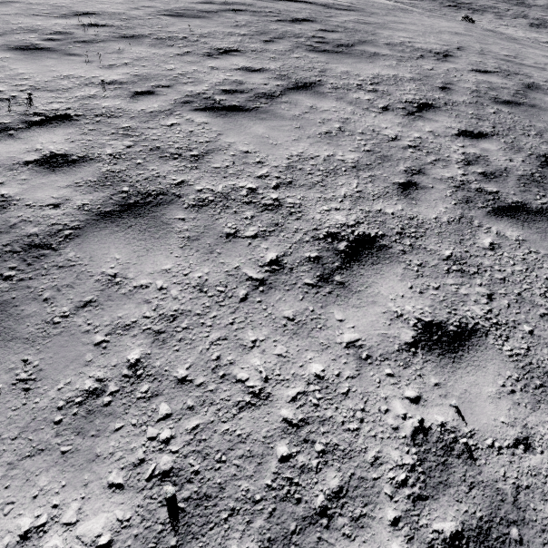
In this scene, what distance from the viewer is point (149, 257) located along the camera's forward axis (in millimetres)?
2459

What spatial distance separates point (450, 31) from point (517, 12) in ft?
199

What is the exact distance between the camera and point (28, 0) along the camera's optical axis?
7.48m

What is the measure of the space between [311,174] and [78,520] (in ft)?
11.3

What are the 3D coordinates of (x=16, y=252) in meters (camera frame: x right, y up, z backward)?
(-2.09, 0.17, -2.36)

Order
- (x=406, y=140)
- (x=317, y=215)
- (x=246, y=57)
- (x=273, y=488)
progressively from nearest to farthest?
(x=273, y=488), (x=317, y=215), (x=406, y=140), (x=246, y=57)

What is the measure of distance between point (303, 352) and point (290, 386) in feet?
0.86

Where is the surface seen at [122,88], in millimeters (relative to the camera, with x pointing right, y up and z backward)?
(-2358, 2879, -4493)

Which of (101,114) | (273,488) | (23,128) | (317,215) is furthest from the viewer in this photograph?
(101,114)

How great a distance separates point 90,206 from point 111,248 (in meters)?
0.62

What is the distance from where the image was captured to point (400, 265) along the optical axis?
2703 millimetres

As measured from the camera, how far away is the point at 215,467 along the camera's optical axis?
1608 millimetres

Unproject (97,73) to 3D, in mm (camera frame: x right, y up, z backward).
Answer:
(-2949, 3358, -4839)

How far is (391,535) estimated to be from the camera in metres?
1.50

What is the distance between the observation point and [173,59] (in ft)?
18.2

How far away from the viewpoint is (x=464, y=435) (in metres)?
1.85

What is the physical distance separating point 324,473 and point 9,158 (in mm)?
4144

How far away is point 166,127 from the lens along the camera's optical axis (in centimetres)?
383

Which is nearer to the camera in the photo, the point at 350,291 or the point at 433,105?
the point at 350,291

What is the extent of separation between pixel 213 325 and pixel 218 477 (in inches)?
36.4

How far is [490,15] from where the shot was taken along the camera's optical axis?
143 feet

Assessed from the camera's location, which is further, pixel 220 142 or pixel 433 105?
pixel 433 105

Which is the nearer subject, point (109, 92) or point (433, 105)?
point (109, 92)
